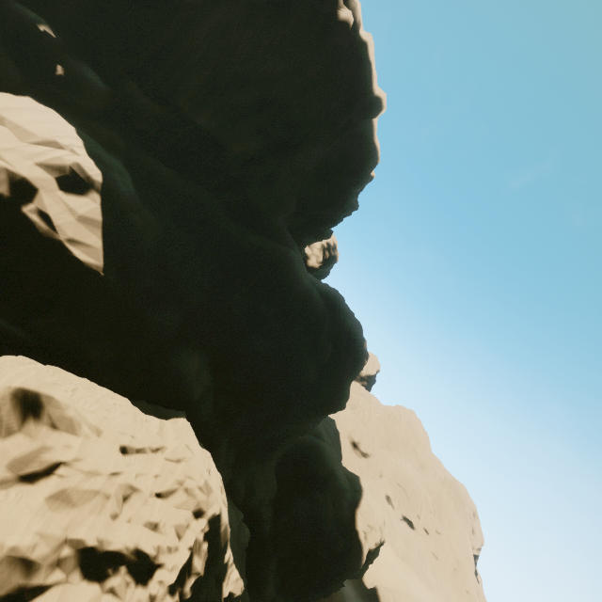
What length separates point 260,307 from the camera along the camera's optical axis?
97.3 ft

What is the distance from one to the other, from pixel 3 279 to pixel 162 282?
26.7 ft

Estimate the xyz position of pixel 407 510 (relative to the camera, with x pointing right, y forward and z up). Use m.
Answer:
(21.87, 61.66, -42.87)

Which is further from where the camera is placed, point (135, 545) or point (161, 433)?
point (161, 433)

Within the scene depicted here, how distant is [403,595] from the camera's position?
129 feet

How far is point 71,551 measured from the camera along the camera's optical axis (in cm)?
958

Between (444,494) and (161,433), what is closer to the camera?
(161,433)

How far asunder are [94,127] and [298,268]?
791 inches

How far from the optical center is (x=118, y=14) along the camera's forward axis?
2045 centimetres

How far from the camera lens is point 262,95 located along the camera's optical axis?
2533 cm

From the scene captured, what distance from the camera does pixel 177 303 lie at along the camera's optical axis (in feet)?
73.7

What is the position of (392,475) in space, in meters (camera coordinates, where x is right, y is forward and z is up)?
(20.60, 67.62, -39.20)

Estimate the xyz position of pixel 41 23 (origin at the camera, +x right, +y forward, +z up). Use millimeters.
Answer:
(-14394, 16719, 15386)

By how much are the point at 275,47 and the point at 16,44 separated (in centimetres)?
1582

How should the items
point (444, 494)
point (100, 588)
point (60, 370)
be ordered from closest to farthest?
point (100, 588), point (60, 370), point (444, 494)

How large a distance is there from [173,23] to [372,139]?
22.9 meters

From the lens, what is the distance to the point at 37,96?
1703 cm

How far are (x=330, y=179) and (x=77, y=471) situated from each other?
3551 centimetres

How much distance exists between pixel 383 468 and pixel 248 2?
79.7 meters

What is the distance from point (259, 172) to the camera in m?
28.9

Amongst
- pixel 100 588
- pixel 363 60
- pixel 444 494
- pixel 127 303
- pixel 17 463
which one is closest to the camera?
pixel 17 463

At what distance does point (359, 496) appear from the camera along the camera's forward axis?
117 feet

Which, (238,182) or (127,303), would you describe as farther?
(238,182)
